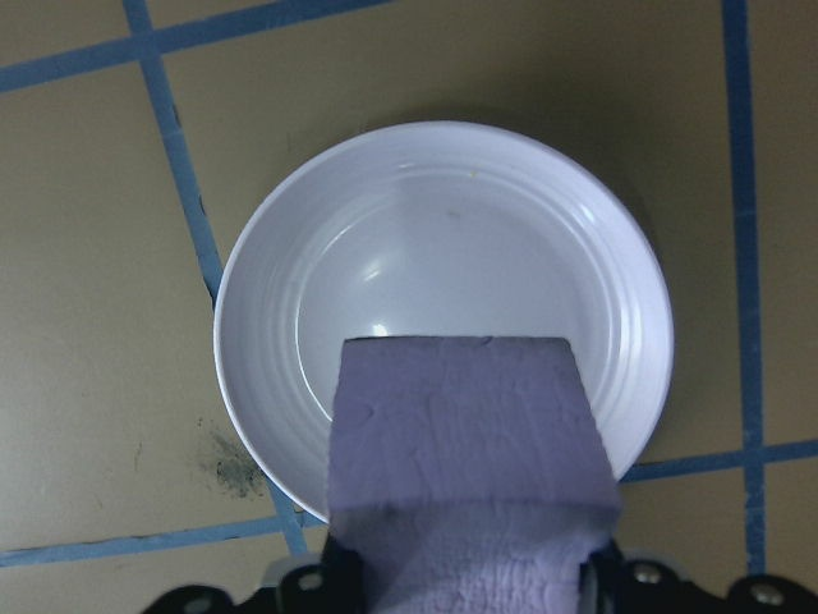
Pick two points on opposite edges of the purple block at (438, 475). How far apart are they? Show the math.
True size ~ 5.9 cm
Endpoints: (329, 475), (612, 475)
Apparent size = 612 - 329 = 283 px
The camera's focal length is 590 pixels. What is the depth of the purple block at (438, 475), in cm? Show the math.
Distance = focal length * true size / apparent size = 590 * 5.9 / 283 = 12.3 cm
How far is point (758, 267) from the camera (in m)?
0.263
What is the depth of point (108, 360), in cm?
29.0
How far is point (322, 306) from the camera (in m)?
0.271
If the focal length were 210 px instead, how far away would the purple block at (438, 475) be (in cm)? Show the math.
Distance = focal length * true size / apparent size = 210 * 5.9 / 283 = 4.4 cm
